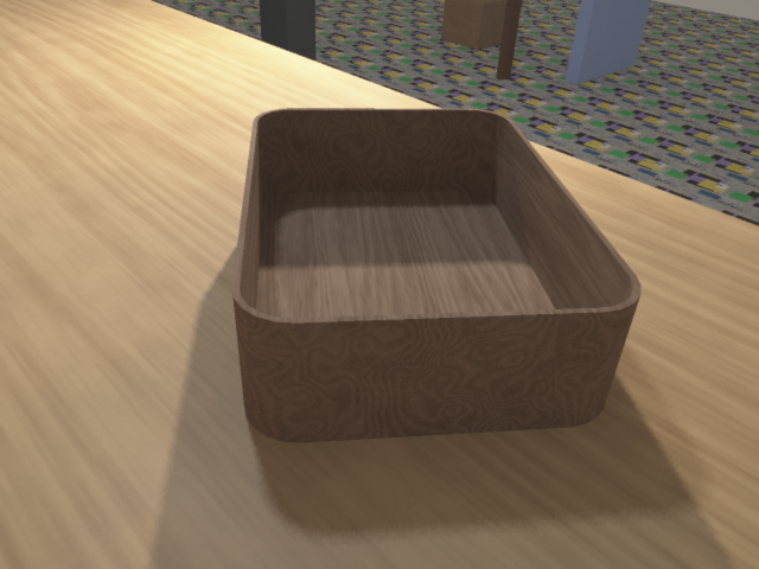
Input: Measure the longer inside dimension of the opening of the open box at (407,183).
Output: 21.7 cm.
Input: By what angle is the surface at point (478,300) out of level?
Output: 0°.
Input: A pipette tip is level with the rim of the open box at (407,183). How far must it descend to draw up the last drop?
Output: 5.8 cm.
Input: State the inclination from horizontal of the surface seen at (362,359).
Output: 90°.
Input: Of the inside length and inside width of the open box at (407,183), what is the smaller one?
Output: 15.5 cm.
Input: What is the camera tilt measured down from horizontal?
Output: 34°.
